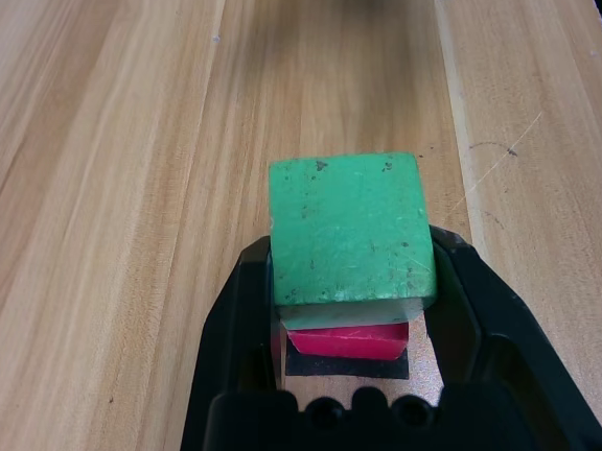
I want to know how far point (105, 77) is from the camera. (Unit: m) Depth: 0.258 meters.
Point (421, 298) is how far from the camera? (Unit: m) 0.096 meters.
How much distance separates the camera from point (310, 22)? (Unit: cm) 26.4 centimeters or so.
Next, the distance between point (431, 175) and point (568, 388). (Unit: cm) 14.7 centimeters
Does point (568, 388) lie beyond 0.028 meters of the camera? Yes.
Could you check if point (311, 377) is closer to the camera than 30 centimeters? Yes.
